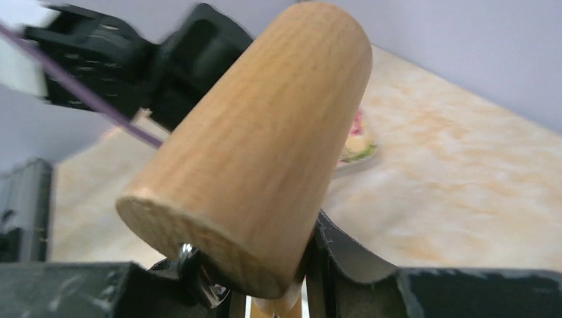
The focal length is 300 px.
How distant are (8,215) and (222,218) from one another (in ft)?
2.293

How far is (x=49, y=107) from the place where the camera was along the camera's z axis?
2.123ft

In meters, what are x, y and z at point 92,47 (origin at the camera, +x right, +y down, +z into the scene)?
(-0.135, -0.080, 0.217)

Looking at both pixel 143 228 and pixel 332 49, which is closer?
pixel 143 228

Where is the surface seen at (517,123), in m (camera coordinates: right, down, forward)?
(0.315, -0.047, 0.391)

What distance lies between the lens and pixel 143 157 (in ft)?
1.880

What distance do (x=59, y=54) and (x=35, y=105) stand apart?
551 mm

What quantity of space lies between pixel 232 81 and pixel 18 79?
0.228m

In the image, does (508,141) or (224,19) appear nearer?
(224,19)

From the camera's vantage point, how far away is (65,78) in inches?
8.80

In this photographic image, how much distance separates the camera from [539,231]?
0.302m

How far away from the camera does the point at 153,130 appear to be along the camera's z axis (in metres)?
0.626

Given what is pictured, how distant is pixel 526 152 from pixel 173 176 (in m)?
0.437

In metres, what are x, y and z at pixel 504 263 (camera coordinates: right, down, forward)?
(0.224, 0.105, 0.293)

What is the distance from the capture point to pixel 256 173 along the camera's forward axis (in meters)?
0.079

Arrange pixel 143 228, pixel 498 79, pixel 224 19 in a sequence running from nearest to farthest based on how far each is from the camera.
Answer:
1. pixel 143 228
2. pixel 224 19
3. pixel 498 79

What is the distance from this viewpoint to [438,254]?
1.037 ft

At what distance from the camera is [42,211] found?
550 millimetres

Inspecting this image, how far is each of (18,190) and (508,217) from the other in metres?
0.836

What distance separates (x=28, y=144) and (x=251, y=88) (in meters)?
0.795

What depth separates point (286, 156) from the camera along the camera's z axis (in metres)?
0.085

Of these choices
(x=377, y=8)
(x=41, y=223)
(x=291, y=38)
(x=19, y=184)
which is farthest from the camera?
(x=19, y=184)

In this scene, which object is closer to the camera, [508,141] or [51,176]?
[508,141]
